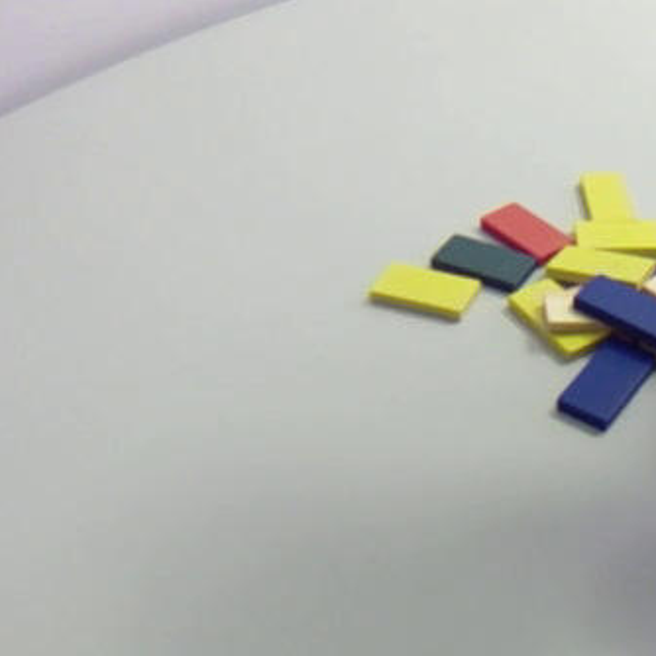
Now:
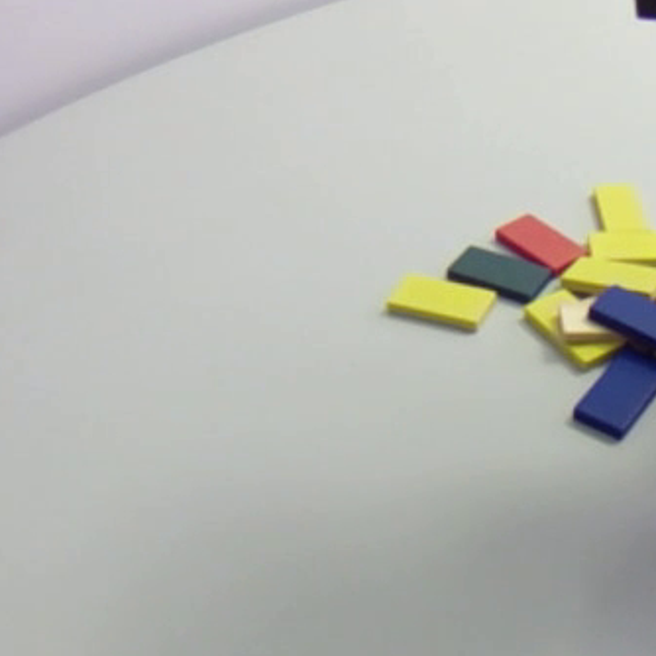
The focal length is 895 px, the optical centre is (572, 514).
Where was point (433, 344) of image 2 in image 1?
[416, 334]
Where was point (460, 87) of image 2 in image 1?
[447, 74]
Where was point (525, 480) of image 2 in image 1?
[510, 472]
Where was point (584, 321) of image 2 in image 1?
[569, 310]
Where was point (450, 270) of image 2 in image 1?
[434, 258]
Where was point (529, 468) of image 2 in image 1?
[513, 460]
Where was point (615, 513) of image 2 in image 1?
[601, 506]
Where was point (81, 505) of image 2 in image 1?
[60, 496]
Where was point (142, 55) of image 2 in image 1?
[129, 43]
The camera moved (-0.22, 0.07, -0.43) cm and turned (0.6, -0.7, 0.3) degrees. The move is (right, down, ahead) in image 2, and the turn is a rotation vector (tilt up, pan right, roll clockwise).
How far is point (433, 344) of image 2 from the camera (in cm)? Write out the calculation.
In image 1: (416, 334)
Lens distortion: small
With the camera's turn undone = (416, 334) rotated by (-0.6, 0.7, -0.3) degrees = (427, 345)
Disparity in x = 427 − 433 = -6 px, too small to triangulate
Depth by eye ≈ 35.8 cm
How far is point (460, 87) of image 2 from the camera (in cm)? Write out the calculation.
In image 1: (447, 74)
Lens distortion: too large to triangulate
Depth by eye ≈ 50.2 cm
